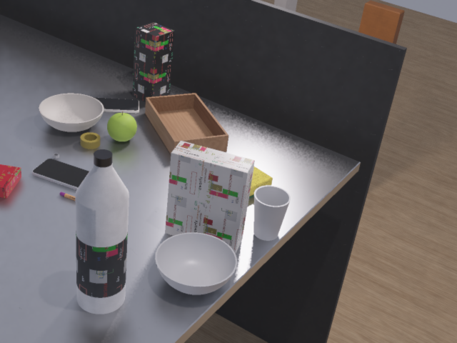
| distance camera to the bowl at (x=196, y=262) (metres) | 1.35 |
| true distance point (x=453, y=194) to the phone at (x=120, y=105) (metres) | 2.06 |
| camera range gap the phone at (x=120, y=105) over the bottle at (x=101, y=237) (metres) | 0.74 |
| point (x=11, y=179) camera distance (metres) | 1.48 |
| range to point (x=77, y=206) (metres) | 1.11 |
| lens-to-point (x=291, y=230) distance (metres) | 1.50 |
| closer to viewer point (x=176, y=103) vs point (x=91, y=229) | point (x=91, y=229) |
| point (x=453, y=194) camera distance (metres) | 3.34 |
